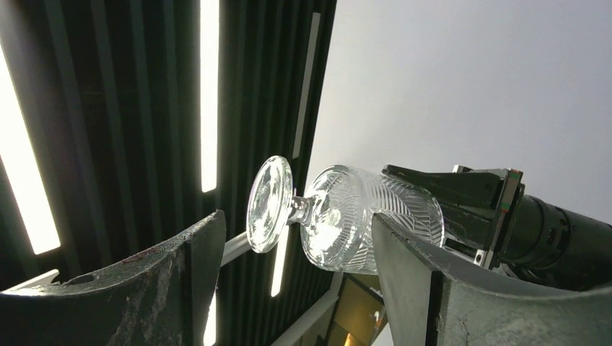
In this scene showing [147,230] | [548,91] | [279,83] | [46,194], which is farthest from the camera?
[279,83]

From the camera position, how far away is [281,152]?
257.1 cm

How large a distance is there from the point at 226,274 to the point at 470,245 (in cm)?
279.7

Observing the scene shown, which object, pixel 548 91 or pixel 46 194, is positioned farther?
pixel 46 194

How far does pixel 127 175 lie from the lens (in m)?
1.650

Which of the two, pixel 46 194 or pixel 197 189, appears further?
pixel 197 189

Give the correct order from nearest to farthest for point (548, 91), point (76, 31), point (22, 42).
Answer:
point (548, 91) < point (22, 42) < point (76, 31)

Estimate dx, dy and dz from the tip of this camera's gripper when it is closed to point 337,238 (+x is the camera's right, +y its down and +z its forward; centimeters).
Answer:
(2.1, 1.5, 2.5)

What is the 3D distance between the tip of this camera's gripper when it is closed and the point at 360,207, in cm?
4.7

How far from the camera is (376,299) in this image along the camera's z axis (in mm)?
3623

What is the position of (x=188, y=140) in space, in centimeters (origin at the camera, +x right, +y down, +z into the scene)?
(-70.4, -20.5, 186.4)

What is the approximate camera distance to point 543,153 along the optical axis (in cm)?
50.8

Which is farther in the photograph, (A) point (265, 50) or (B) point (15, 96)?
(A) point (265, 50)

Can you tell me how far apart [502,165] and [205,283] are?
585 millimetres

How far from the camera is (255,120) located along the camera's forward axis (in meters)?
2.206

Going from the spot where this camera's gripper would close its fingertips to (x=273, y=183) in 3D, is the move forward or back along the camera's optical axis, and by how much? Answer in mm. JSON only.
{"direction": "forward", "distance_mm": 19}

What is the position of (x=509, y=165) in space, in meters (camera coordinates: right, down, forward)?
(0.357, -0.017, 0.545)

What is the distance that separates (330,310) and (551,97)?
424.0cm

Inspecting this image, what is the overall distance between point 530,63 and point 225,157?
1.857m

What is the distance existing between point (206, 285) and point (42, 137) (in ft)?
5.369

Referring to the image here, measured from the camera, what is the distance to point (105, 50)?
1337 mm

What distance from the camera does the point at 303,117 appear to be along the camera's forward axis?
101.70 inches

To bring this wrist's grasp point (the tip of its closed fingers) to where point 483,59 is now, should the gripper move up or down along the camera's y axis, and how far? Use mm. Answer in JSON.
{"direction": "up", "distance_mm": 217}

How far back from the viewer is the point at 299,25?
7.248 feet

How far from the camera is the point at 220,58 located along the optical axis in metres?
1.804

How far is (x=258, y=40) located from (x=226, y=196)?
3.558 ft

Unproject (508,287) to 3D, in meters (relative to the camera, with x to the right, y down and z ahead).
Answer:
(0.043, 0.024, 0.065)
